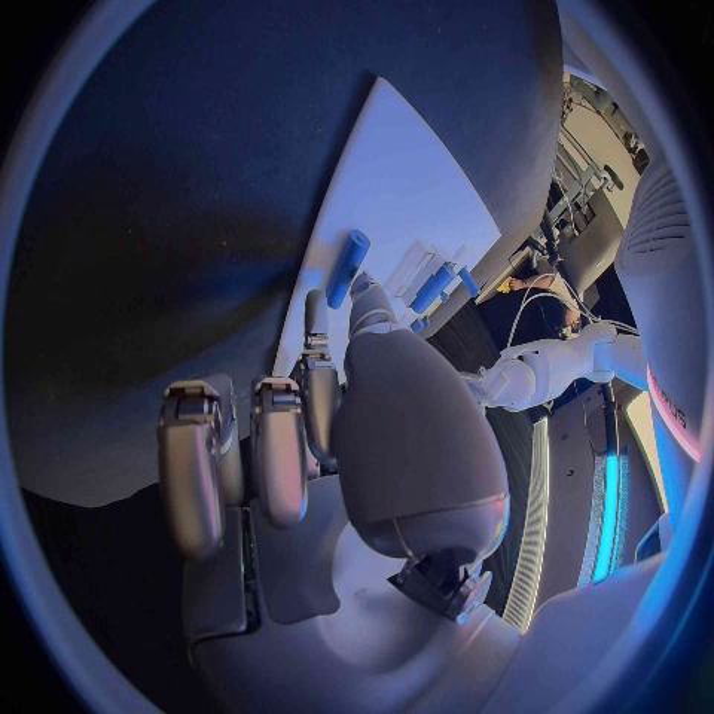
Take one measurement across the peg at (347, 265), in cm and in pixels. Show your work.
Actual size ≈ 4.9 cm
Opposite edges: (331, 307), (361, 233)
Apparent size = √((361 - 331)² + (307 - 233)²) = 80 px
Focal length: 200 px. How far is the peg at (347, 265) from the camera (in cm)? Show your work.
Distance = focal length · actual size / apparent size = 200 · 4.9 / 80 = 12.3 cm
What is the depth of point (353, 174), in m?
0.087
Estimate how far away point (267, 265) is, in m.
0.105
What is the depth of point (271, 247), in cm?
9.7
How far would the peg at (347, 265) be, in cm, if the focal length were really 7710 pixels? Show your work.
Distance = focal length · actual size / apparent size = 7710 · 4.9 / 80 = 472.2 cm
